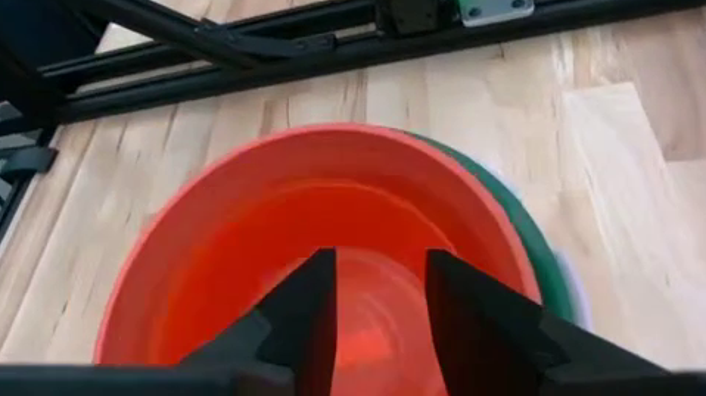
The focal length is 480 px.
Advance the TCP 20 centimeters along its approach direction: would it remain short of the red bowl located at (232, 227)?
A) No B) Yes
A)
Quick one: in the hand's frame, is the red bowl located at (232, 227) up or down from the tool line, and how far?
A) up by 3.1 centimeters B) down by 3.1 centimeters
B)
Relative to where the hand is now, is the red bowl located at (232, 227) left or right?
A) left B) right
A)
